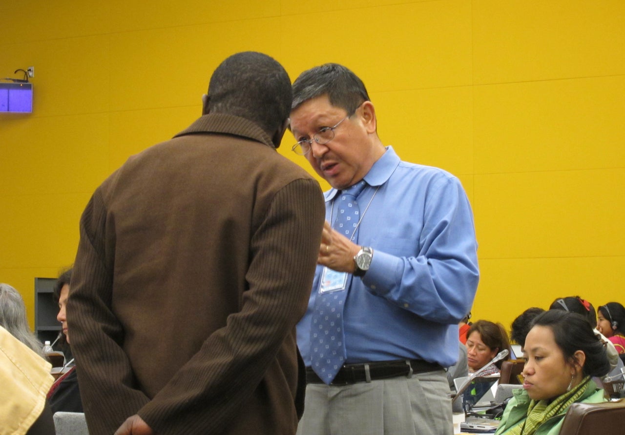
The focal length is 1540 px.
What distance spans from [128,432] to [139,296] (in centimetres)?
24

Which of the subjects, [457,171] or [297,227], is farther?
[457,171]

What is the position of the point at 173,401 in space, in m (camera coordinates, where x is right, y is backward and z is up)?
(-0.21, -2.29, -0.28)

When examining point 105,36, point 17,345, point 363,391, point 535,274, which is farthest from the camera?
point 105,36

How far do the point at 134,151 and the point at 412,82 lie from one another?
10.2 feet

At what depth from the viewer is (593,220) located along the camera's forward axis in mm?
13547

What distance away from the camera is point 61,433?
4.75m

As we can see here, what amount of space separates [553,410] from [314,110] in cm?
166

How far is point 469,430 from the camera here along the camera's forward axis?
5566 mm

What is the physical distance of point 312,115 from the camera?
3553 mm

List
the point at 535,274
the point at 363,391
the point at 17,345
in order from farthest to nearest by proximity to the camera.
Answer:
the point at 535,274 > the point at 363,391 > the point at 17,345

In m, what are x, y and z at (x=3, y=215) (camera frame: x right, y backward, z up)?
(-3.37, -16.78, 0.02)

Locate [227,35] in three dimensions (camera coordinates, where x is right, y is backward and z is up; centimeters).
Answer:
(-88, -1582, 188)

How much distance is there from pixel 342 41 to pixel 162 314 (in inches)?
504

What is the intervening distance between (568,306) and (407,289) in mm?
6126

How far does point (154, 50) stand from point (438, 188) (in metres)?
13.0

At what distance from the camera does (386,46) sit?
14.8 metres

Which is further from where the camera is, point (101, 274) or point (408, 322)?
point (408, 322)

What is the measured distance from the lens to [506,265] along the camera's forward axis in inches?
543

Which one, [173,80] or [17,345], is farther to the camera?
[173,80]

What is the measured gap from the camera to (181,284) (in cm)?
238

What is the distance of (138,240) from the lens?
2.45 metres

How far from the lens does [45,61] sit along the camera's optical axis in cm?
1691
